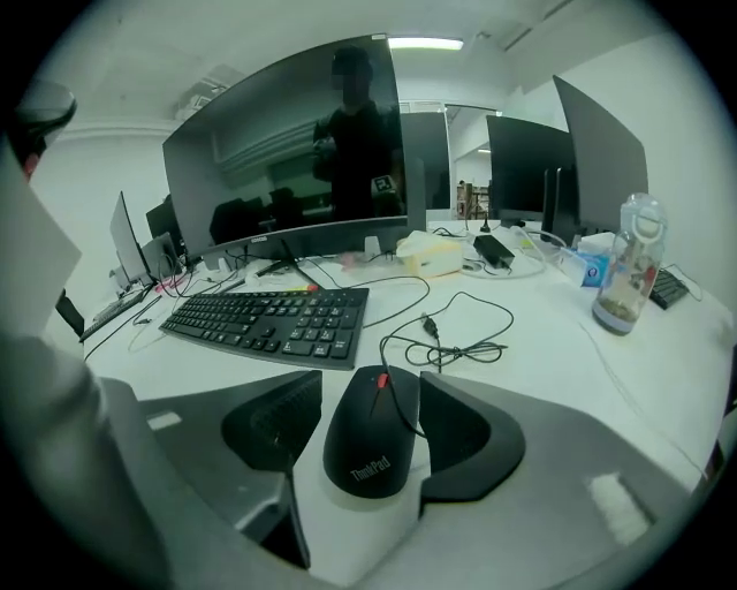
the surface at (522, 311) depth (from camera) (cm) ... 20.2
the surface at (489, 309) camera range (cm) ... 21.8
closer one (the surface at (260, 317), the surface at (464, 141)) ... surface at (260, 317)
